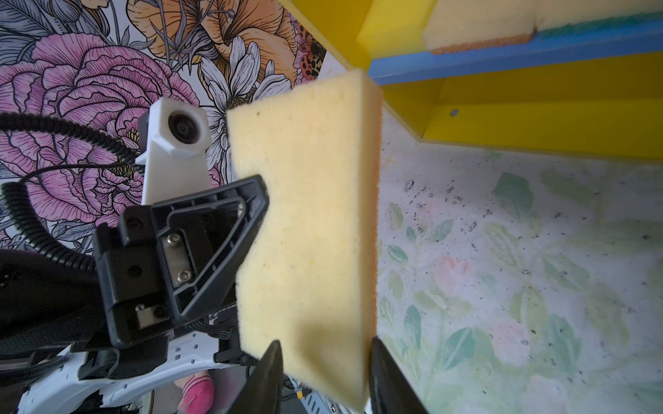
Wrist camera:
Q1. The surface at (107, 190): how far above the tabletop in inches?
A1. 12.6 in

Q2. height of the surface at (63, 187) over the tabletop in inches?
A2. 14.8 in

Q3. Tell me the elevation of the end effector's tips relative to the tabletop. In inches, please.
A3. 9.1 in

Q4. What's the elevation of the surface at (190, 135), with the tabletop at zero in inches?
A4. 10.8 in

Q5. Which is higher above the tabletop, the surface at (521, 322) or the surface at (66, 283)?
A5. the surface at (66, 283)

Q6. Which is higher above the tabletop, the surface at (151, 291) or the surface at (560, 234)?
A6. the surface at (151, 291)

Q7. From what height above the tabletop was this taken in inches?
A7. 12.0 in

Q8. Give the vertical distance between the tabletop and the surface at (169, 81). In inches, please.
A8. 10.8 in

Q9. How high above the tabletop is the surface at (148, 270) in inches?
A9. 11.1 in

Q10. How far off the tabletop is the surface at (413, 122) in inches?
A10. 1.6 in

